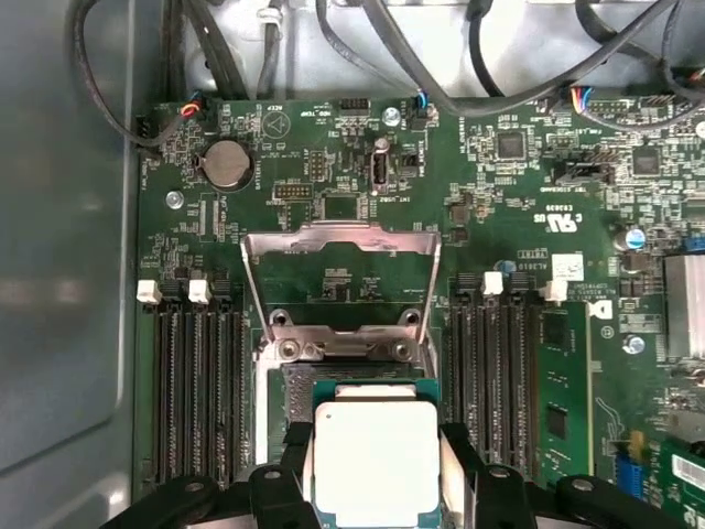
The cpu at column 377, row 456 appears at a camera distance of 6.0 inches.
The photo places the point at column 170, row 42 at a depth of 8.2 inches.
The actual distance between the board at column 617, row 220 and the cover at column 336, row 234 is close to 4.7 inches.
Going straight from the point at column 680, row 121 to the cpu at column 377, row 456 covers 7.5 inches.
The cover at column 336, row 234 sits 7.3 inches from the camera.
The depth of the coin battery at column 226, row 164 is 7.3 inches.
